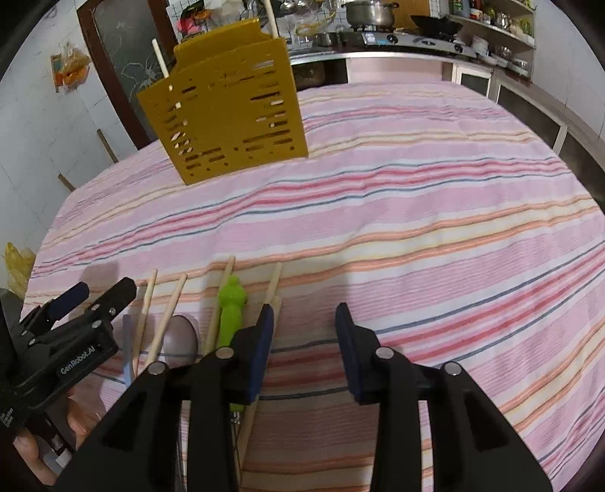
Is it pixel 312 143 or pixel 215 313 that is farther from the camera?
pixel 312 143

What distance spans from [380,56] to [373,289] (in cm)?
105.2

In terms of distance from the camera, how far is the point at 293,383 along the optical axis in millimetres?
112

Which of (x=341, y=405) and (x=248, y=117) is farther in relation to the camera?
(x=248, y=117)

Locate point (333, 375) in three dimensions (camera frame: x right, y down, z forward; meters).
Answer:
(0.016, 0.068, 0.111)

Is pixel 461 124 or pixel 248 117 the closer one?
pixel 248 117

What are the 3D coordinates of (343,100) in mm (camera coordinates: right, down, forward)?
(62, -227, 301)

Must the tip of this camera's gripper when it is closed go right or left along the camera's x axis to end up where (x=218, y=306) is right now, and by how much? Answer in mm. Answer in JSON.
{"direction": "left", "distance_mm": 58}

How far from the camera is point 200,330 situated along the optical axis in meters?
0.139

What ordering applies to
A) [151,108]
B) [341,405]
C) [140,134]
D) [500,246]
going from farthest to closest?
[140,134] > [151,108] > [500,246] > [341,405]

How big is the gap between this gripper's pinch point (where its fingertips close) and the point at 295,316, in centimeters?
1.0

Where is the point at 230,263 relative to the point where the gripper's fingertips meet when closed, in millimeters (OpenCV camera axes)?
(-54, -26, 36)

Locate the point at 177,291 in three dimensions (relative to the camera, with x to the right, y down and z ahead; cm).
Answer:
(-9.8, 3.4, 16.0)

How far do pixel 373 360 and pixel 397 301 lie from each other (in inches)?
2.59

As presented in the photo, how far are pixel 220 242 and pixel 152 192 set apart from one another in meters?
0.170

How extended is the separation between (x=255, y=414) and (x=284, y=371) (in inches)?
1.26

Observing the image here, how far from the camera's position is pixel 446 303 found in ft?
0.394

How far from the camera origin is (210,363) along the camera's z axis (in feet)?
0.220

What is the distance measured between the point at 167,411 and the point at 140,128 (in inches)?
75.27

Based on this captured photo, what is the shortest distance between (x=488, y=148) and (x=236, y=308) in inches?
12.22

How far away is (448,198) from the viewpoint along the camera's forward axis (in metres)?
0.163

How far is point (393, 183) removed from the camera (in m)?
0.183

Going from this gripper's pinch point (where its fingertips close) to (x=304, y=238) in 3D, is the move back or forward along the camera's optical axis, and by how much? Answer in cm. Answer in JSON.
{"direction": "forward", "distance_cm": 3.8}

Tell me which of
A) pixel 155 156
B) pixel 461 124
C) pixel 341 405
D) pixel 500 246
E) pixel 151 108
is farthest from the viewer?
pixel 155 156

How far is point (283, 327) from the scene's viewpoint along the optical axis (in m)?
0.133

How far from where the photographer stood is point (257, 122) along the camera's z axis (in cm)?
20.1

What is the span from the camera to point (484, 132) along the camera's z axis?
0.214 metres
